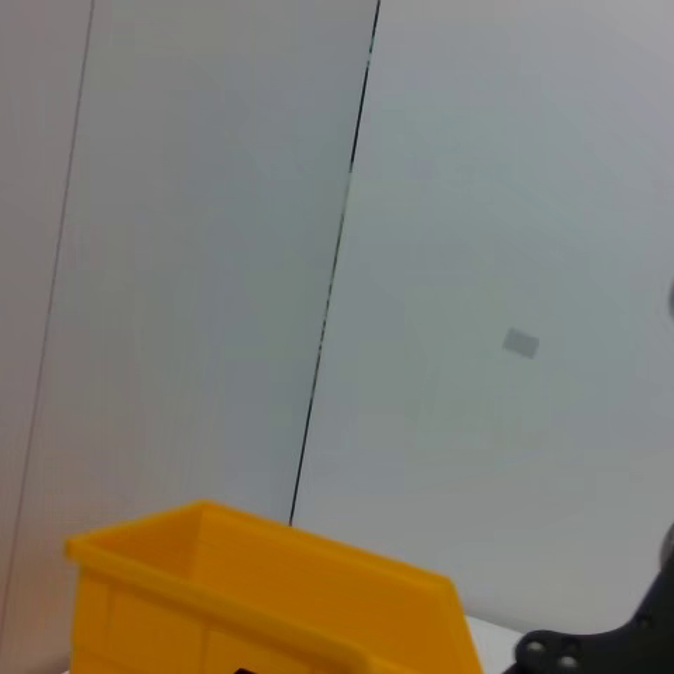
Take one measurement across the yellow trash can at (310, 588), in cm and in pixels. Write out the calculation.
Physical size ≈ 21.7 cm
Edge pixels: (77, 588), (452, 588)
Apparent size = 452 − 77 = 375 px
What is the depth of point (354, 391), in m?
0.865
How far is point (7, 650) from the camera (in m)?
0.534
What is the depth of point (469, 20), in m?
0.822
